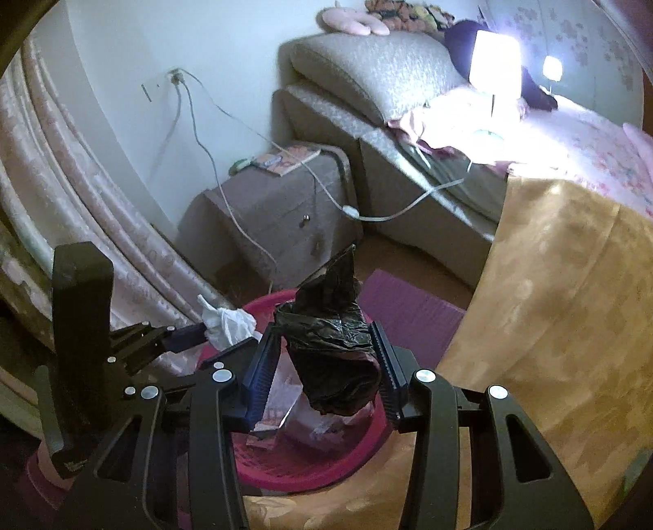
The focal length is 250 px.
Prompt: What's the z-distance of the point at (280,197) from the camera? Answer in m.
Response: 0.749 m

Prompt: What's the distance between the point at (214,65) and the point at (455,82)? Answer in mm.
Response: 1091 mm

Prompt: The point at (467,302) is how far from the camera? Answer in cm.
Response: 75.9 cm

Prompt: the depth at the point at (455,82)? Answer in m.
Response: 0.864 m

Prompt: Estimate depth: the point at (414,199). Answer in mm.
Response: 755 mm

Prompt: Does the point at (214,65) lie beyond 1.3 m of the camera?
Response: nope

